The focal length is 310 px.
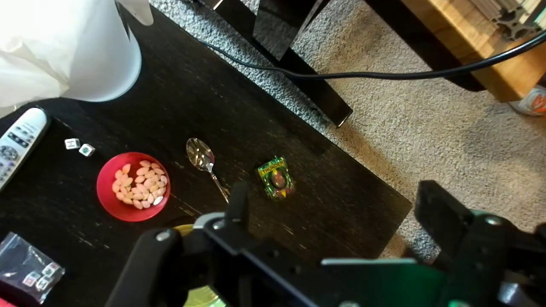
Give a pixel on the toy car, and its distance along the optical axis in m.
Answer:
[276, 178], 0.578 m

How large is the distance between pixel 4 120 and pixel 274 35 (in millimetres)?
588

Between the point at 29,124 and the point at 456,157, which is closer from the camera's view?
the point at 29,124

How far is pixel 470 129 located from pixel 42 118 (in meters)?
1.24

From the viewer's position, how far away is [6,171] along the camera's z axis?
54.3 cm

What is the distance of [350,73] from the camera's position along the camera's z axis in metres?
0.51

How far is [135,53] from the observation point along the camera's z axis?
0.55m

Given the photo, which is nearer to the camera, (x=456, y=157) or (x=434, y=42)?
(x=434, y=42)

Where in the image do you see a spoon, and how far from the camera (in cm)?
(200, 154), 58.2 cm

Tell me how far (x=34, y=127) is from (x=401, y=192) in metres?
1.03

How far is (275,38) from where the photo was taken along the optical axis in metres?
0.80

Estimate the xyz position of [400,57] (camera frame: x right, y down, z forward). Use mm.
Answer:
(432, -337, 1073)

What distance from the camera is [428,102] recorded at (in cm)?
109.2

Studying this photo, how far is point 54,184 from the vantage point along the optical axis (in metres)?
0.56

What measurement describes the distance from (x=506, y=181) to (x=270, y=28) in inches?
39.73

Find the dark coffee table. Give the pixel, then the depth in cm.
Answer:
(332, 196), 64.1 cm

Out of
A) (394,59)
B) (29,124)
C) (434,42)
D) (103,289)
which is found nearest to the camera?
(434,42)

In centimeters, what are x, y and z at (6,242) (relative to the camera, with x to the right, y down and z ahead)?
(-46.9, 15.3, 54.7)

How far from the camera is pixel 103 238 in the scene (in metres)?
0.58

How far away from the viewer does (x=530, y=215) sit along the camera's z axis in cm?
114.5
